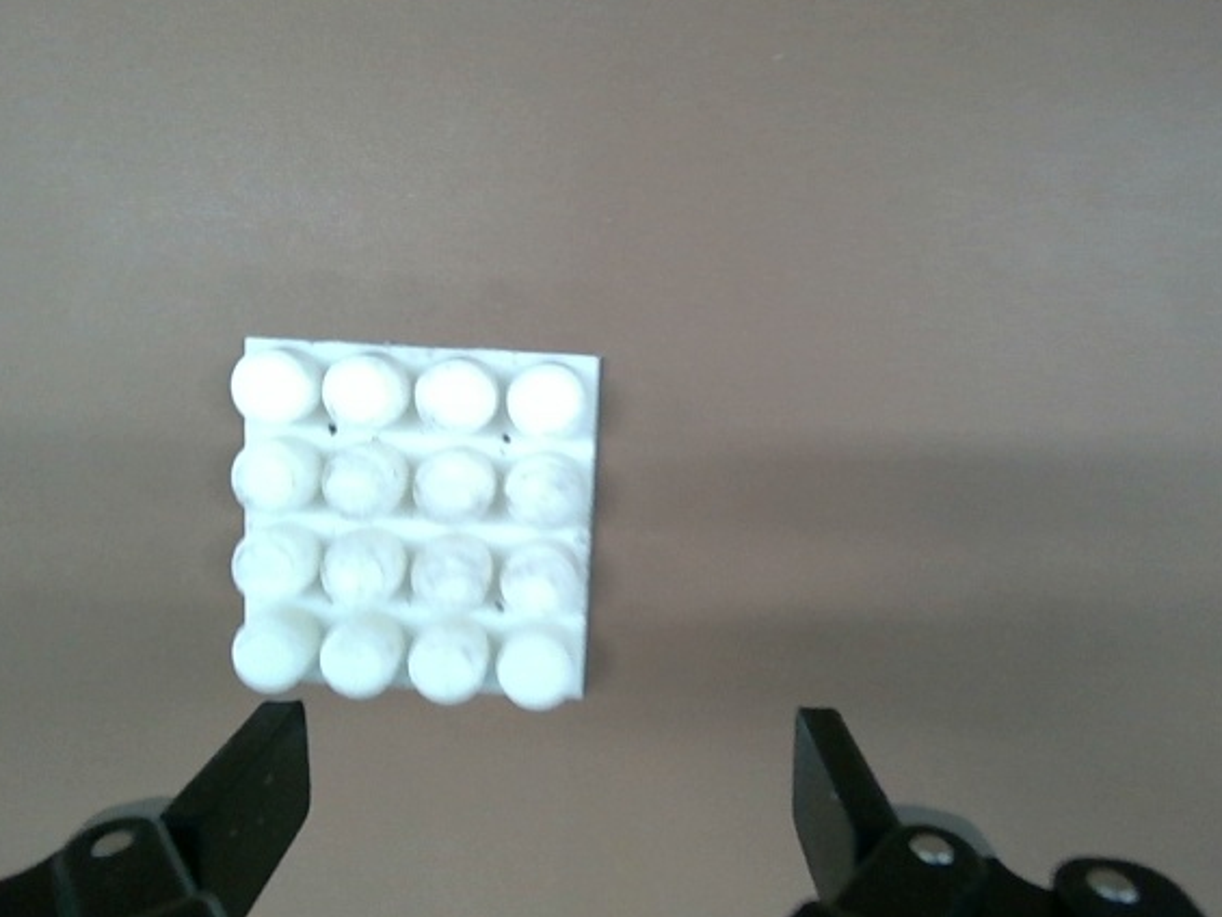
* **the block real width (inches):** 4.9
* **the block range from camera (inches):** 11.8
